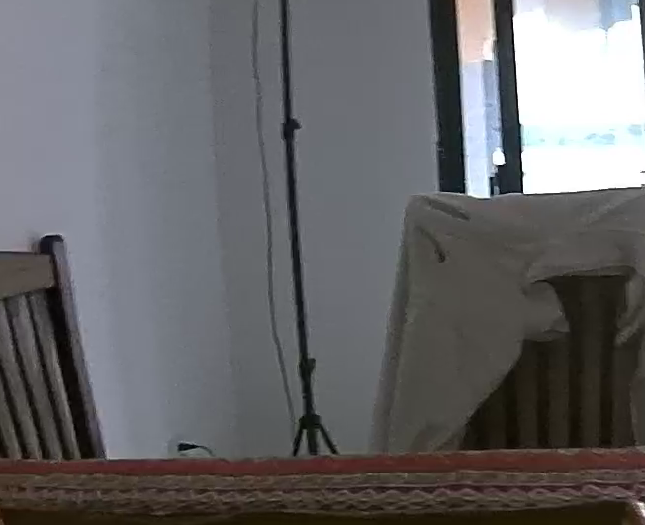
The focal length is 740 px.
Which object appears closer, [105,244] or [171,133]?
[105,244]

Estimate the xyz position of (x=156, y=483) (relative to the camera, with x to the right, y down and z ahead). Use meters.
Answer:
(-0.142, 0.178, 0.585)

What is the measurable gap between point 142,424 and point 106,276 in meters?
0.327

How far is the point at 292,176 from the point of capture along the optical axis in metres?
1.712

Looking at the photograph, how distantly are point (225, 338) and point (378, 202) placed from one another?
541 mm

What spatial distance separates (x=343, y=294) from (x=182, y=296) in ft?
1.401

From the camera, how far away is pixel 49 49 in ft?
4.098

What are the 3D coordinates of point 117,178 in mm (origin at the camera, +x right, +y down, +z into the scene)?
(-426, -184, 1489)

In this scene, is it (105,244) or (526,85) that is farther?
(526,85)

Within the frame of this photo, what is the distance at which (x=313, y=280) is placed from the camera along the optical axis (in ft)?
6.317

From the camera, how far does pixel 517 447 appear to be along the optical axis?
1114 millimetres

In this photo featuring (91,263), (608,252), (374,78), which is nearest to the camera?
(608,252)

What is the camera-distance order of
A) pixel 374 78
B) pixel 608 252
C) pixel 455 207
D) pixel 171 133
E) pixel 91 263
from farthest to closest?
pixel 374 78 > pixel 171 133 > pixel 91 263 > pixel 455 207 > pixel 608 252

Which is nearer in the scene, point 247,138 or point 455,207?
point 455,207

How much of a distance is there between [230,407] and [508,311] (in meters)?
1.071

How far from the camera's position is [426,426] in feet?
3.684

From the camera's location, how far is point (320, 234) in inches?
75.91

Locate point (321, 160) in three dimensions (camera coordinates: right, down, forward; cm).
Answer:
(-0.8, -26.7, 192.9)

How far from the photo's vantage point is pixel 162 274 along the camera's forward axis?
5.459 feet

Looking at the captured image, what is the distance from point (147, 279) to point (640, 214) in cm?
102.2

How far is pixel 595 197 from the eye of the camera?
1083 millimetres

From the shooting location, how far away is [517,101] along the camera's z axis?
6.235 ft
